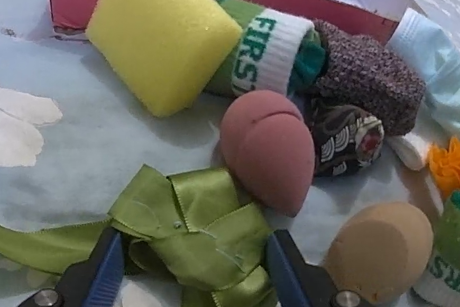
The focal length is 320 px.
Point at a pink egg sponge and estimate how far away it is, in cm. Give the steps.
Location: (269, 151)
Endpoints: (232, 102), (307, 193)
Apparent size = sqrt((307 - 232)^2 + (193 - 102)^2) = 118 px
True size ≈ 4.8 cm
Depth = focal length * true size / apparent size = 320 * 4.8 / 118 = 13.0 cm
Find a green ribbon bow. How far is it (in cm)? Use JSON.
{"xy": [203, 241], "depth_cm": 10.7}
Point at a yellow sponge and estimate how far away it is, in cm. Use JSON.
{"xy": [161, 34], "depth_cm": 13.3}
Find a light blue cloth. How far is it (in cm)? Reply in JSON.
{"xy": [446, 82], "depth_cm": 14.6}
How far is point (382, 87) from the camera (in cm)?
14.2
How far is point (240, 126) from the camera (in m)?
0.12
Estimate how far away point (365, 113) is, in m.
0.13
